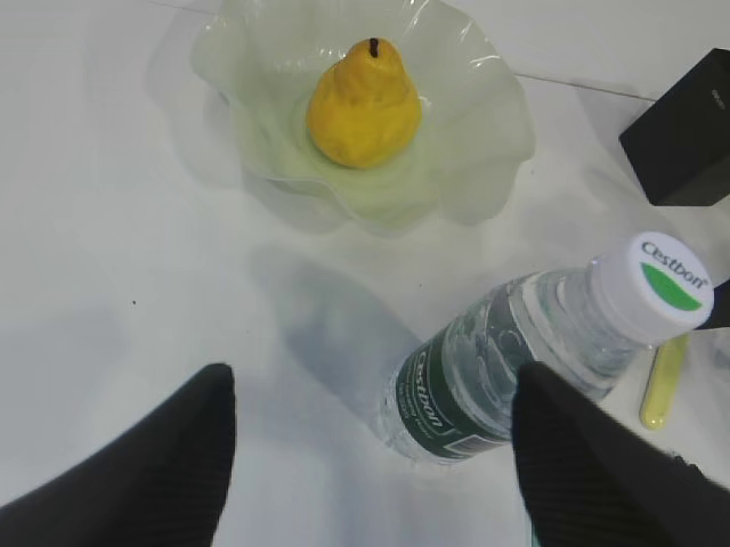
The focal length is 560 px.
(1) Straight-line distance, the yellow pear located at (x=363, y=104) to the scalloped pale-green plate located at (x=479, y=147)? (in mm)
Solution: 109 mm or so.
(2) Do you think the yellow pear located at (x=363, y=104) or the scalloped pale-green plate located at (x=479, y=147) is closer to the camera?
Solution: Closer: the yellow pear
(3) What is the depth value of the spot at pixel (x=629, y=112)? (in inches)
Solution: I'd estimate 20.2 in.
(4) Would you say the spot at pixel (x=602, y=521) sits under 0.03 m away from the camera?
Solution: No.
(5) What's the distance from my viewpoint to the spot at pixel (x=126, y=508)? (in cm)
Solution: About 7.0 cm.
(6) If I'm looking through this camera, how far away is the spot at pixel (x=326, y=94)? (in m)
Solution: About 0.337 m from the camera.
